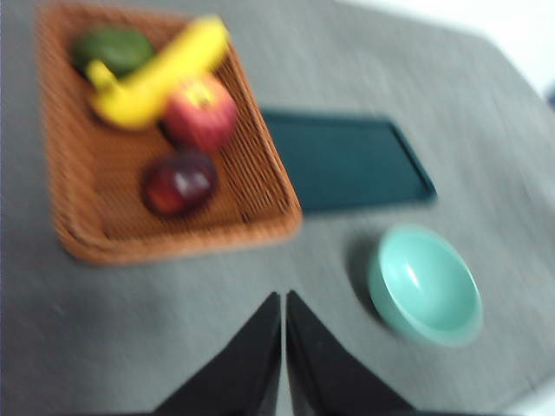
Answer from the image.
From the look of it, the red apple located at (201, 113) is 366 mm from the camera.
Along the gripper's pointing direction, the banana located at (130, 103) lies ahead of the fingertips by 259 mm.
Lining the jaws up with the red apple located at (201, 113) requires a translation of 78 mm to the left and 26 mm up.
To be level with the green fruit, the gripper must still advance 314 mm.
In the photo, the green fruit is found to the left of the gripper.
